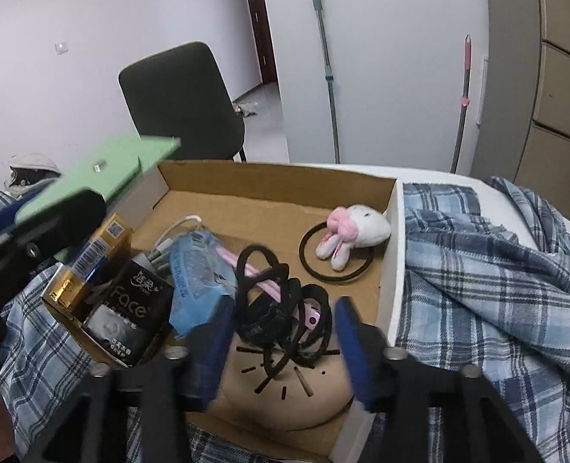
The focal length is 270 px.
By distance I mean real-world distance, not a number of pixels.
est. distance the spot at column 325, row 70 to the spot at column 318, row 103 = 0.175 metres.
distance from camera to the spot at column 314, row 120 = 1.208 metres.
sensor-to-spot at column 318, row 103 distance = 1.137 metres.
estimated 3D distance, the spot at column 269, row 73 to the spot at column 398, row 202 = 4.087 metres.
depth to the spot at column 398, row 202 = 0.161 metres.
